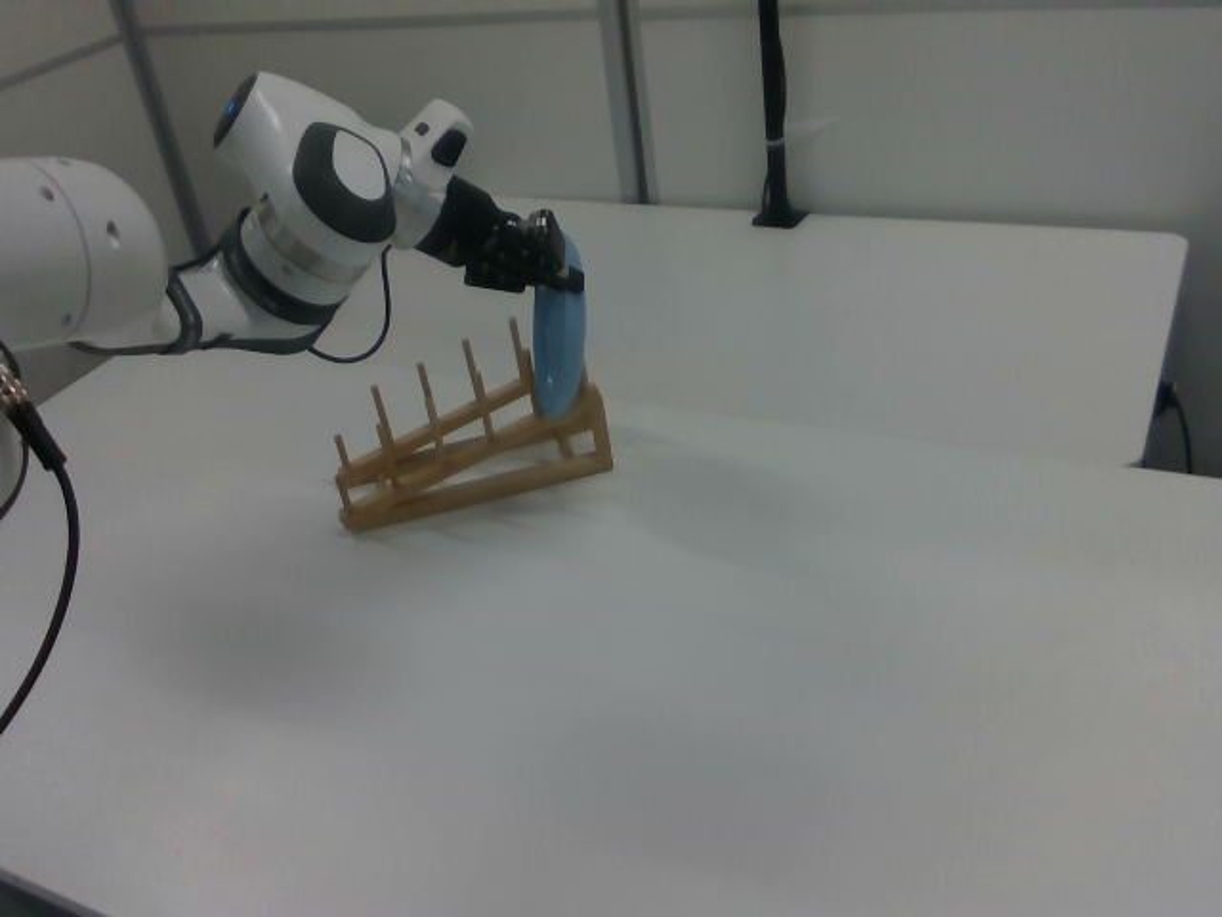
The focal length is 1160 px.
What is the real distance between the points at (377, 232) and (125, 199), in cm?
22.4
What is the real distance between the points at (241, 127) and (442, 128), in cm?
16.5
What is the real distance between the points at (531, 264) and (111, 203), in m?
0.450
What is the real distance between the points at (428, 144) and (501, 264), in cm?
14.9
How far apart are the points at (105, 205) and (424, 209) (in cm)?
33.9
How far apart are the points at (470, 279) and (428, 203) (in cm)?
14.2
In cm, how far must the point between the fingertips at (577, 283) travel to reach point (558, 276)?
3.4
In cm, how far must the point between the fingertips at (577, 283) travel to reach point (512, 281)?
6.5
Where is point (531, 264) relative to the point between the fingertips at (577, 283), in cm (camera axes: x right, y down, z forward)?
-4.1, -0.9, -6.0
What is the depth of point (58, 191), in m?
0.661
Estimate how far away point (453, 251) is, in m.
1.028
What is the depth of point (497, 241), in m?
1.056
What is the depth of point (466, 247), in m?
1.028
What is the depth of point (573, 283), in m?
1.120
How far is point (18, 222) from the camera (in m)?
0.633
